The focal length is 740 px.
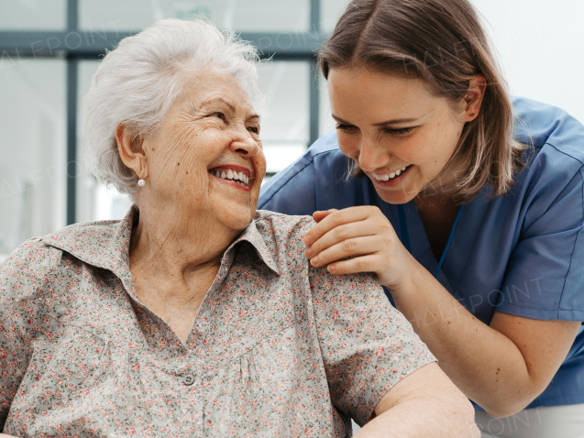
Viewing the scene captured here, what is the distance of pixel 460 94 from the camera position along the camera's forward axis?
138 cm

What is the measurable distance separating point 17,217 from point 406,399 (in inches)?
215

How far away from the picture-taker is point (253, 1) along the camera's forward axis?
615cm

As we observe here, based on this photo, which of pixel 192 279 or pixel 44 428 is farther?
pixel 192 279

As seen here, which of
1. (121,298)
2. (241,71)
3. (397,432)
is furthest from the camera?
(241,71)

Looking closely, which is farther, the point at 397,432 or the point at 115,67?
the point at 115,67

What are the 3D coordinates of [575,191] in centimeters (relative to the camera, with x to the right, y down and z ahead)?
(51, -5, 145)

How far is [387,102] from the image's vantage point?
4.27 ft

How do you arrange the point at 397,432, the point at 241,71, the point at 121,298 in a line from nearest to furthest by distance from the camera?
the point at 397,432 → the point at 121,298 → the point at 241,71

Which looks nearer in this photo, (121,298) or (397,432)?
(397,432)

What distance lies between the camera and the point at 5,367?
119cm

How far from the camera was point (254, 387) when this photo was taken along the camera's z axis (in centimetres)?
117

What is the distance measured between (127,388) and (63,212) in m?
5.13

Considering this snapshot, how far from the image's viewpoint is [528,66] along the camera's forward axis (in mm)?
5069

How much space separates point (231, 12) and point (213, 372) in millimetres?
5406

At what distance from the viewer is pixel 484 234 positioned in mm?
1502

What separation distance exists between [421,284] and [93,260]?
0.57 metres

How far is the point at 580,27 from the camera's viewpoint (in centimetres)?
435

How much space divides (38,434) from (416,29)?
906mm

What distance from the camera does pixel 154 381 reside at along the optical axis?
3.79ft

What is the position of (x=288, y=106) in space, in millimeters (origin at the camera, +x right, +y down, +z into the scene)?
(-42, -903, 6138)

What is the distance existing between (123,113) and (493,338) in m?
0.81

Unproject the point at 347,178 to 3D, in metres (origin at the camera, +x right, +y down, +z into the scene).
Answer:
(0.11, -0.08, 1.58)
